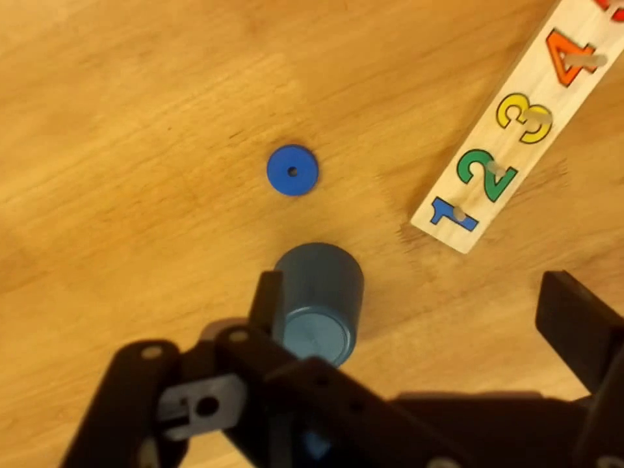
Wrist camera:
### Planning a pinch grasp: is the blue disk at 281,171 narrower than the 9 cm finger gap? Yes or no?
Yes.

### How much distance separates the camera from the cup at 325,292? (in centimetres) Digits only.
33.4

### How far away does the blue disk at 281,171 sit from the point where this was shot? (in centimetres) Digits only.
35.3

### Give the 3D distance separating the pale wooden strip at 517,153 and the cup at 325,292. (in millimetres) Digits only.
172

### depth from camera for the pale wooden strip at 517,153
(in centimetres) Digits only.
34.7

